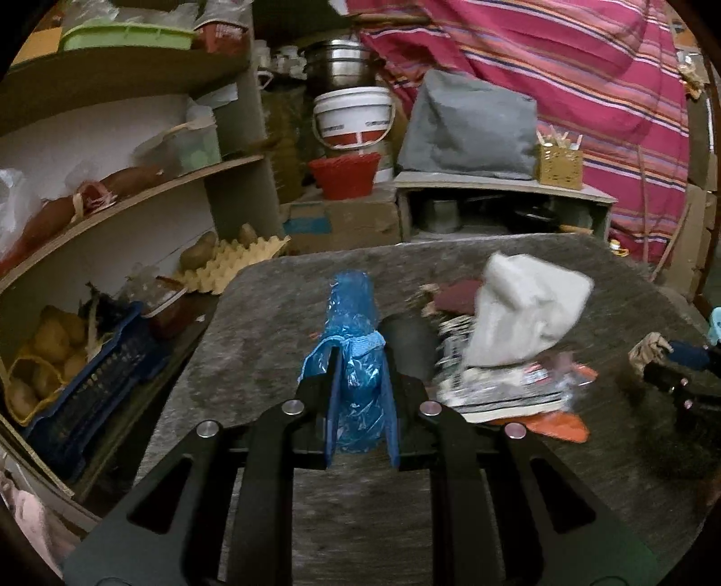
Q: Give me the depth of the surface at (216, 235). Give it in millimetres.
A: about 861 millimeters
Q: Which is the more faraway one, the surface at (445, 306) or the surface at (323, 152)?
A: the surface at (323, 152)
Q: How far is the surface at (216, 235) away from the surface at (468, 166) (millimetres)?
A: about 893 millimeters
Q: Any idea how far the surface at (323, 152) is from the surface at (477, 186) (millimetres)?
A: about 581 millimeters
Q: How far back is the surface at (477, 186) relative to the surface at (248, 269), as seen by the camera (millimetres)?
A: about 258 millimeters
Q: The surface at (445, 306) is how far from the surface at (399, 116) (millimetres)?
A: about 975 millimeters
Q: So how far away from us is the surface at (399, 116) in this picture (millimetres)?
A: about 942 millimeters
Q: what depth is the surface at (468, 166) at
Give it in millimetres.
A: about 823 millimeters
